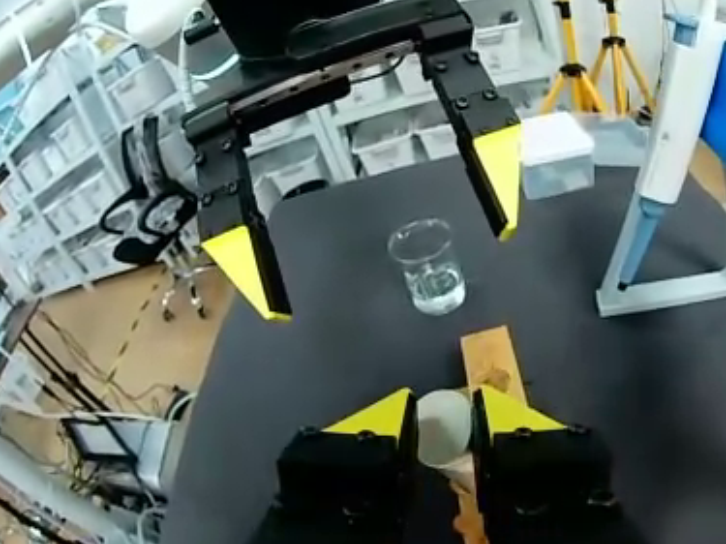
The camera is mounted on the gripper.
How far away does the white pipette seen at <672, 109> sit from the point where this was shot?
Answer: 15.8 cm.
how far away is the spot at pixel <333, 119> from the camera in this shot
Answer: 184.7 cm.
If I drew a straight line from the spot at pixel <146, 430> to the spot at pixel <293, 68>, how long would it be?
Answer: 125.5 cm.
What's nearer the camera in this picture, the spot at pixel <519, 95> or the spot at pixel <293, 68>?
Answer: The spot at pixel <293, 68>.
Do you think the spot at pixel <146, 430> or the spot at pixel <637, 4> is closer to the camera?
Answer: The spot at pixel <146, 430>.
